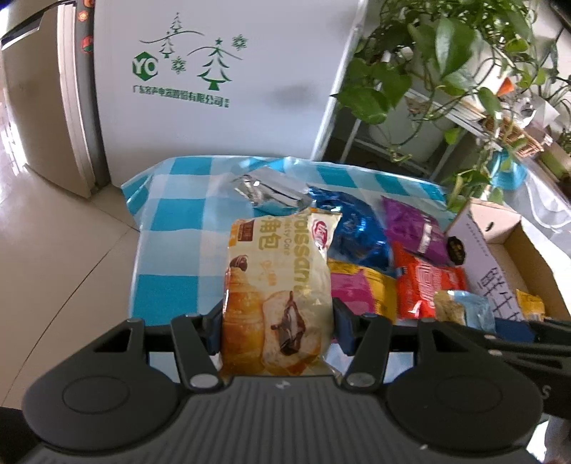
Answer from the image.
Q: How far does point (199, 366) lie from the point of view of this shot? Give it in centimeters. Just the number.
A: 6.5
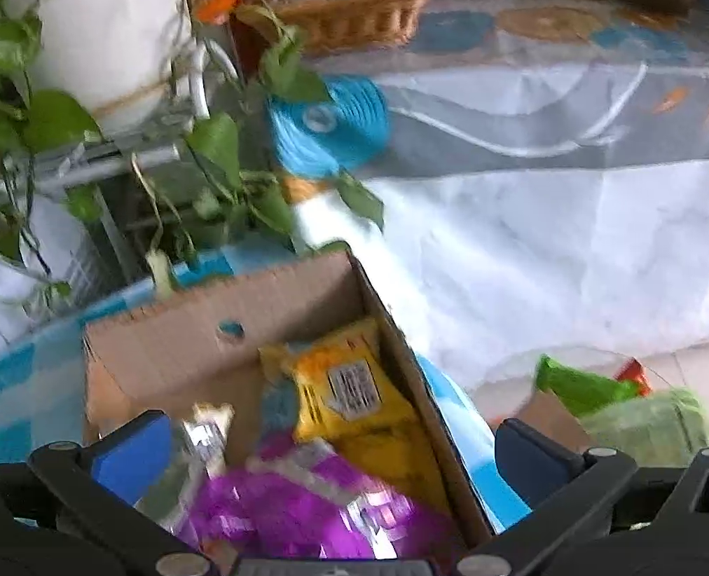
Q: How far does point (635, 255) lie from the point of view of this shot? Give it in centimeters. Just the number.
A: 51.4
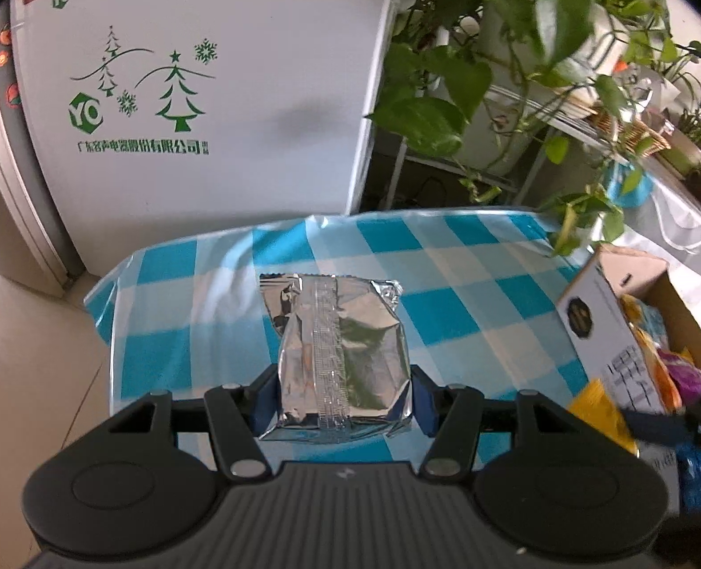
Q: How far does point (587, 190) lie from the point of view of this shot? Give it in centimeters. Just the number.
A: 31.8
